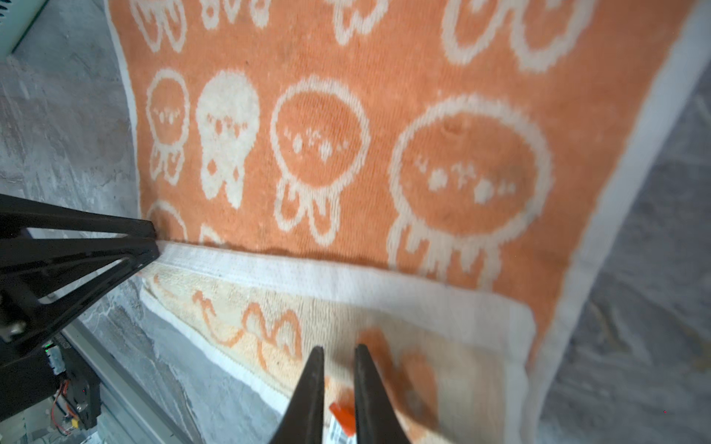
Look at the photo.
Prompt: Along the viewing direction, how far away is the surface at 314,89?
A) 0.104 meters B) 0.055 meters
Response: A

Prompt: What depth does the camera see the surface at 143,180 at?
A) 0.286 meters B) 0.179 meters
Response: B

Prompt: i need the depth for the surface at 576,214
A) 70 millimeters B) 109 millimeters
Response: A

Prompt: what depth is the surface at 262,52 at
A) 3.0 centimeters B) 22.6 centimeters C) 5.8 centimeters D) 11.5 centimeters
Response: D

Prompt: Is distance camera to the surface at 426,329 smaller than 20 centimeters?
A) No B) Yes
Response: B

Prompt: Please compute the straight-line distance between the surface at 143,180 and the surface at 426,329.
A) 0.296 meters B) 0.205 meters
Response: B

